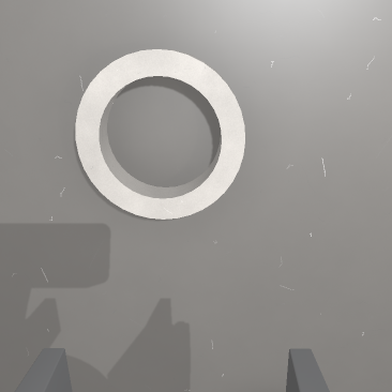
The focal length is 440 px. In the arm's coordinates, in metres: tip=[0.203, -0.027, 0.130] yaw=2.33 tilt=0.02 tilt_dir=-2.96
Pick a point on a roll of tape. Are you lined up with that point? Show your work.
Roll of tape: pixel (112, 171)
Where the gripper would land: (196, 173)
Gap right in the picture ≈ -0.053 m
Gap up in the picture ≈ 0.008 m
Picture right, in the arm's axes = (cos(yaw), sin(yaw)) = (cos(2.33), sin(2.33)) = (-0.688, 0.725)
Picture up, in the arm's axes = (-sin(yaw), cos(yaw)) = (-0.725, -0.688)
Move = gap right × picture right + gap up × picture up = -0.053 × (-0.688, 0.725) + 0.008 × (-0.725, -0.688) = (0.031, -0.044) m
Target = tip + move = (0.203, -0.027) + (0.031, -0.044) = (0.234, -0.071) m
Length of the move = √(0.031² + (-0.044)²) = 0.054 m
Lined up (within 0.02 m)? 0.054 ≥ 0.02, so no
